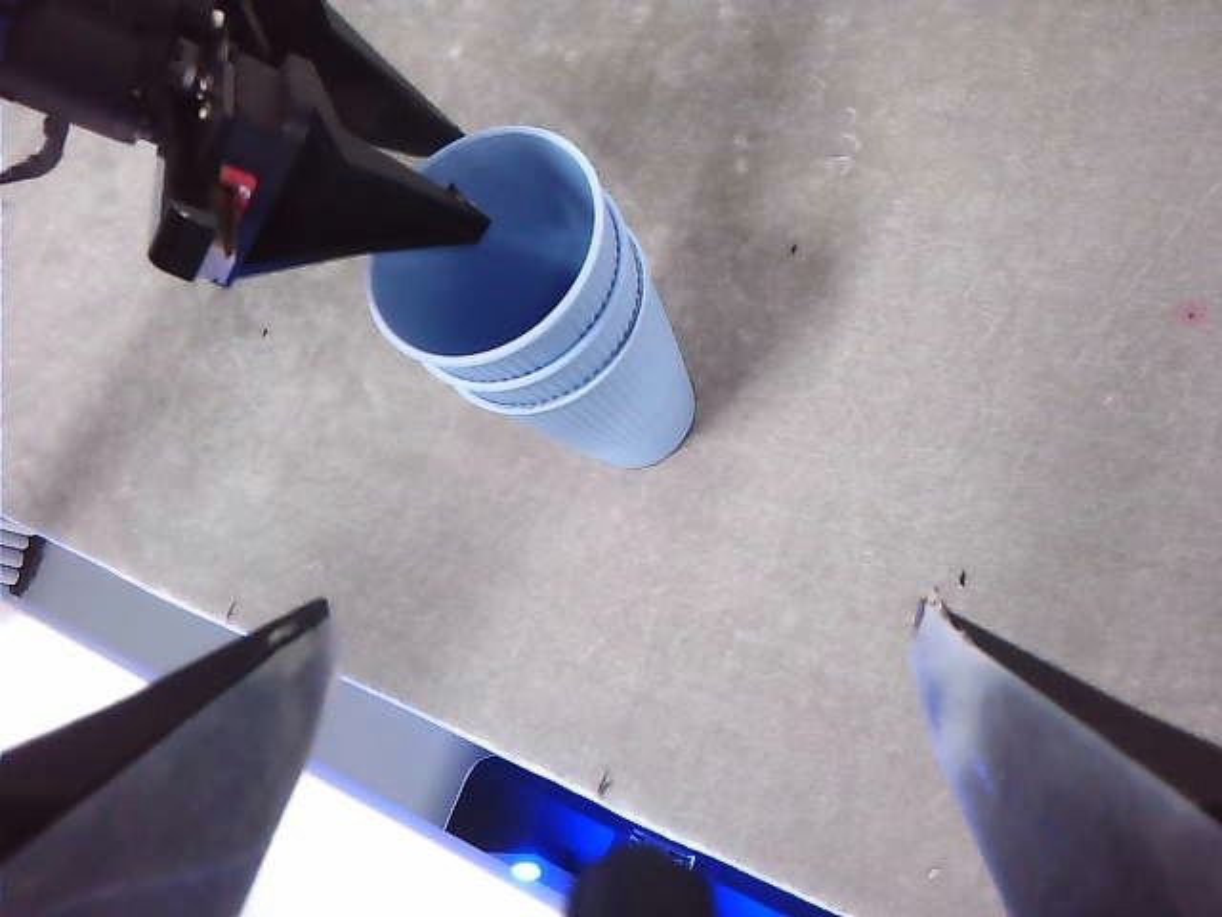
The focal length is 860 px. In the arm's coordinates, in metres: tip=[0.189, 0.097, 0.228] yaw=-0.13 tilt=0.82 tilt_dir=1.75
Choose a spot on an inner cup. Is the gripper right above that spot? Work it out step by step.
Inner cup: pixel (451, 300)
Spot straight below the gripper: (800, 741)
Offset right in the image ~ -0.094 m
Offset up in the image ~ 0.137 m
Image right, in the arm's axes = (cos(yaw), sin(yaw)) = (cos(-0.13), sin(-0.13)) = (0.992, -0.130)
Image up, in the arm's axes = (-sin(yaw), cos(yaw)) = (0.130, 0.992)
Move = offset right * image right + offset up * image up = -0.094 * (0.992, -0.130) + 0.137 * (0.130, 0.992) = (-0.075, 0.148) m
New position = tip + move = (0.189, 0.097) + (-0.075, 0.148) = (0.114, 0.245) m
Distance to move = sqrt((-0.075)**2 + 0.148**2) = 0.166 m
Lined up (within 0.02 m)? 0.166 >= 0.02, so no
